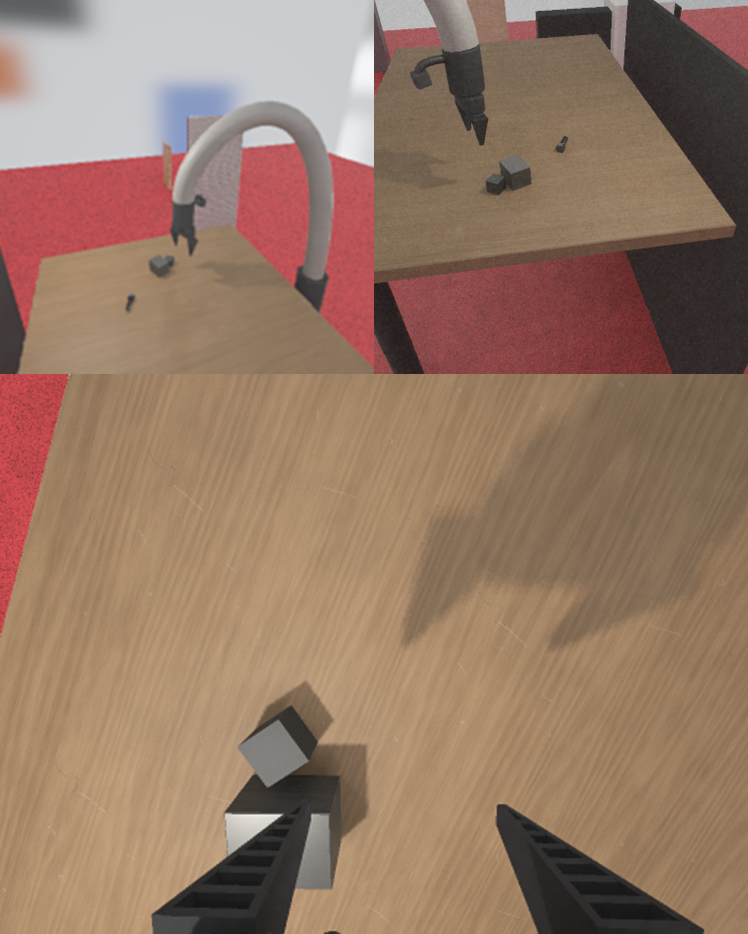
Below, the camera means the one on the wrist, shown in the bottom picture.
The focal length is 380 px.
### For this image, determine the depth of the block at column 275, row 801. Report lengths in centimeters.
around 19.5 cm

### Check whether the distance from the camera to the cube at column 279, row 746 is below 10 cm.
no

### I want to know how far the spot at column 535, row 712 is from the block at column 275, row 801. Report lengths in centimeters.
around 14.9 cm

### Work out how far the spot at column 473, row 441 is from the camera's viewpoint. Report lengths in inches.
around 7.7 in

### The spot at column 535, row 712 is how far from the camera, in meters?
around 0.215 m

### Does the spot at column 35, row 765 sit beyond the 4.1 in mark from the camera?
yes

